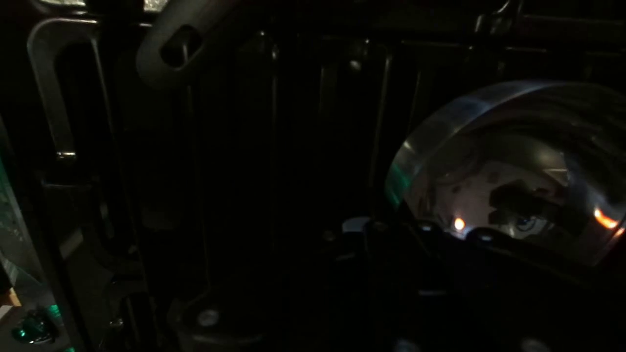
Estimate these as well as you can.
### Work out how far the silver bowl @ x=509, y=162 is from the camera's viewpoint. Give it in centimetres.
18.6 centimetres.

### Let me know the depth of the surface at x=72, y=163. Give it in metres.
0.268 metres.

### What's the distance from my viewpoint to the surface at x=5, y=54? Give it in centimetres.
23.9 centimetres.

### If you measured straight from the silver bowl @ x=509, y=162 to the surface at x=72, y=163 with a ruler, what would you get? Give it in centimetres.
29.4 centimetres.

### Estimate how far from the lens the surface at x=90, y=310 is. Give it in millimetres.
370 millimetres.

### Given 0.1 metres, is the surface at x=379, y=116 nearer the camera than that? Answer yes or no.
No.

